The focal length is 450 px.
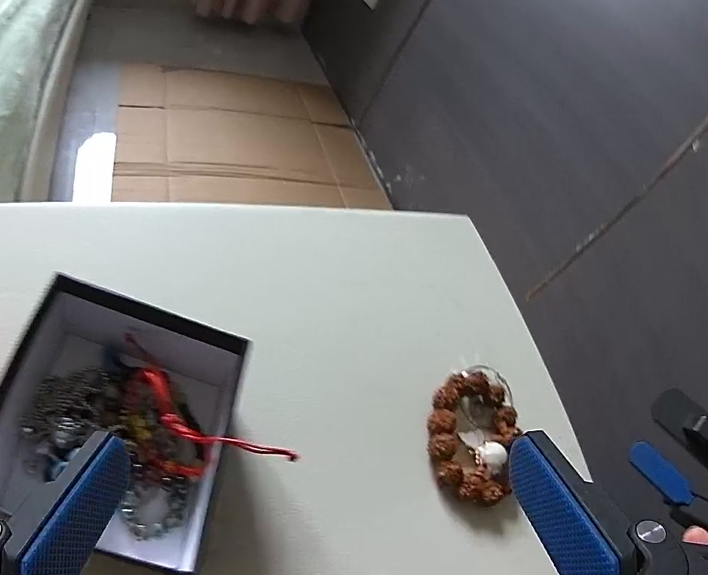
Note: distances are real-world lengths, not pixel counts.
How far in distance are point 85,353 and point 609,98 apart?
30.86 inches

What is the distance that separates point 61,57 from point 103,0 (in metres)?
0.910

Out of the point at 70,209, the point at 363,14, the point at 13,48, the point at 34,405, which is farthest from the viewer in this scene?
the point at 363,14

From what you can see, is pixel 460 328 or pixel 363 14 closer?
pixel 460 328

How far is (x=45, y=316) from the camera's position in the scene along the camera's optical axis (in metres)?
0.176

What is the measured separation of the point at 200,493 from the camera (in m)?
0.182

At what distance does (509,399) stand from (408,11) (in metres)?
1.089

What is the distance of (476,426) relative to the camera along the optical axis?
1.026 feet

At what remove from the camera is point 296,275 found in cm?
32.1

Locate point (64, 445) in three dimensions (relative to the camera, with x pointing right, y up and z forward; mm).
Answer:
(-136, -75, 173)

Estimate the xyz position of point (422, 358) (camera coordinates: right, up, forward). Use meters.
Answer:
(0.051, -0.052, 0.326)

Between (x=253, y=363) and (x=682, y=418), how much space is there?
238 millimetres

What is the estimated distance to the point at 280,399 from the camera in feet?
0.860

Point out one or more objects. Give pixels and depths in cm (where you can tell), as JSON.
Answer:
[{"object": "brown bead bracelet", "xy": [442, 429]}, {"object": "black box", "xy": [155, 316], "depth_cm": 20.0}, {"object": "pale table", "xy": [313, 268], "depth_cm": 33.2}, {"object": "red cord", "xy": [258, 444]}, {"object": "dark wall", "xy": [607, 84], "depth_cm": 61.5}]

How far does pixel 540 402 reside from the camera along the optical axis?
348 millimetres

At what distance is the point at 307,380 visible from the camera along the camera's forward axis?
0.910 feet

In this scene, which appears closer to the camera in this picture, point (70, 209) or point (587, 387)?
point (70, 209)

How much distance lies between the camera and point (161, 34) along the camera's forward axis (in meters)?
1.239
